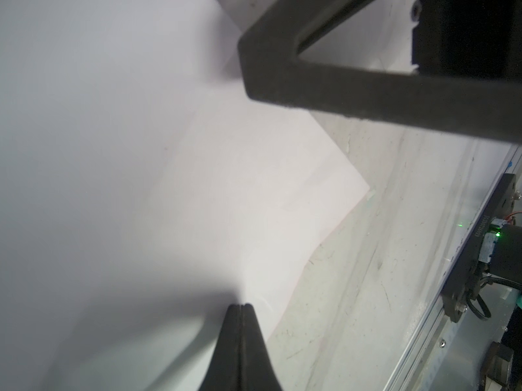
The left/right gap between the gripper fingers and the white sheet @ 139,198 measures 1.2 inches to the left.
